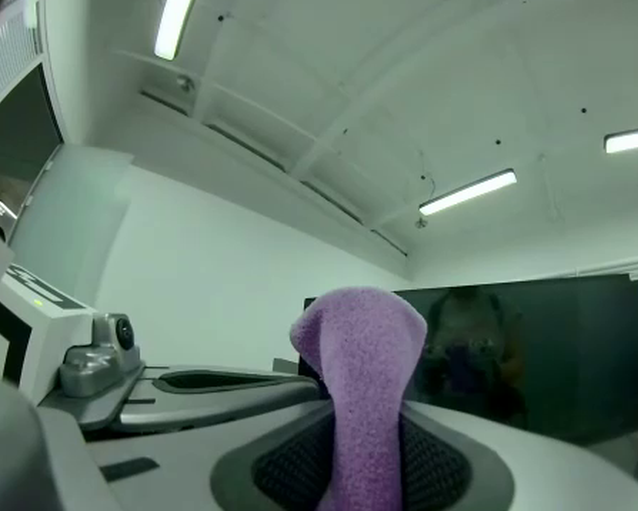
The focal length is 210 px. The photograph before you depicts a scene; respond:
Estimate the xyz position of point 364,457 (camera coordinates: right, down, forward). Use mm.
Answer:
(16, 87, 67)

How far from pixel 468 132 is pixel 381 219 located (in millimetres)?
1847

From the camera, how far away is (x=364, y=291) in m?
0.113

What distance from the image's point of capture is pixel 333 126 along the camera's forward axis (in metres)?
2.329

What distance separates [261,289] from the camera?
233.6cm

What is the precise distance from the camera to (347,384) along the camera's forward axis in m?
0.087

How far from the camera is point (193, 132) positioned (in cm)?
250.9

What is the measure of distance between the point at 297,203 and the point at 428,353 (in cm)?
296.1

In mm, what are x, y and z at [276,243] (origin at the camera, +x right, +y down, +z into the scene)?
(-512, -149, 2637)

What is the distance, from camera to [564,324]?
154mm

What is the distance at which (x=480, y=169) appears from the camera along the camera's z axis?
2250mm

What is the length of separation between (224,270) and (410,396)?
2.225 meters

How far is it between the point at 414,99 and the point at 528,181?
183.5 centimetres

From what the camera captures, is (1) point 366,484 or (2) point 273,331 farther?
(2) point 273,331

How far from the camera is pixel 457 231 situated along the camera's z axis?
10.821 feet

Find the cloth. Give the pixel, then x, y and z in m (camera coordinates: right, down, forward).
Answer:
[361,430], at (0.015, 0.073, 0.071)

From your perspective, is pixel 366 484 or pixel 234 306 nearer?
pixel 366 484

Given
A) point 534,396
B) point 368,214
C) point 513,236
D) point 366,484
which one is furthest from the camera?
point 368,214
